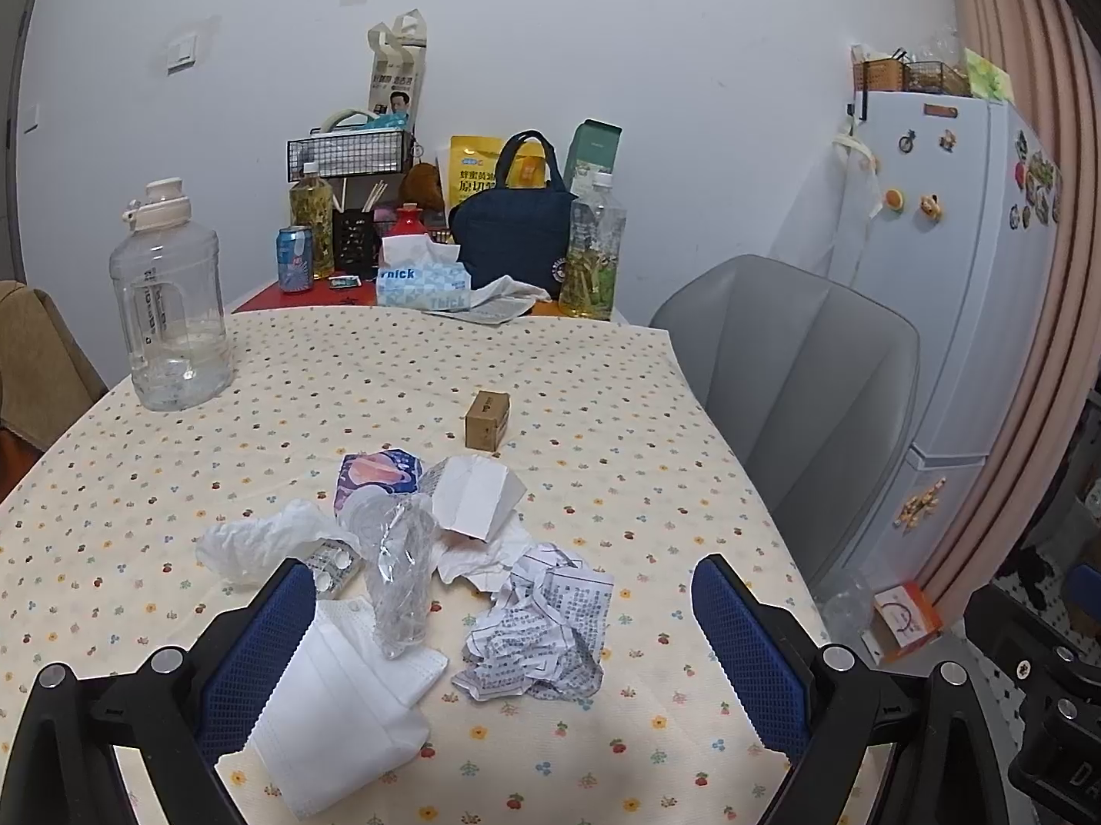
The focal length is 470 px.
To drag the white face mask away from the centre of the photo, which way should it be pulled, left or right?
Left
If this photo were rotated 360 degrees, which side would the blister pack be on, right or left?
Left
Suppose the colourful wrapper moved straight down the image without any sideways drift. Would it end up in the left half of the frame?
Yes
